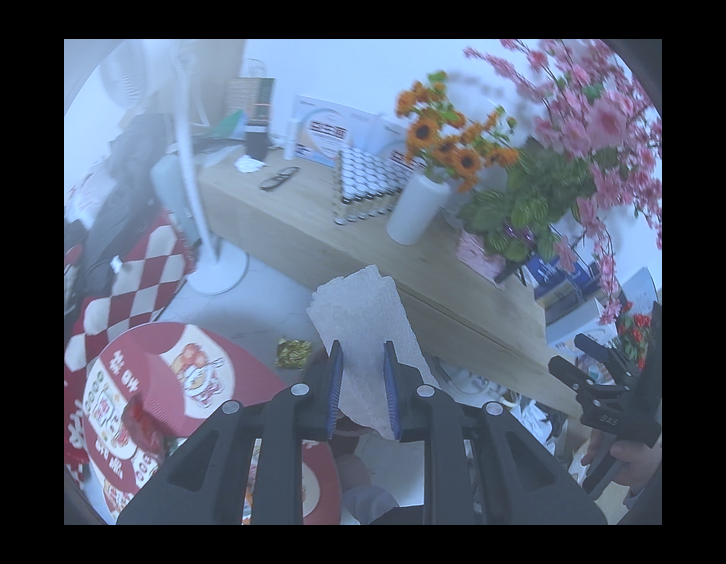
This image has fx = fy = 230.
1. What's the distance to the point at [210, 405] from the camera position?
28.7 cm
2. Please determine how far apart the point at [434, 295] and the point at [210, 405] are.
53.5 cm
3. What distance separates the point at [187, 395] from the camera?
27.8 cm
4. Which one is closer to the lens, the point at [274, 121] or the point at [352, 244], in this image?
the point at [352, 244]
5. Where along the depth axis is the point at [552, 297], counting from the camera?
62.4 cm
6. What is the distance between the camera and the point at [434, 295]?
54.5 cm
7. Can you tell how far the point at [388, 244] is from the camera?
58.7 cm
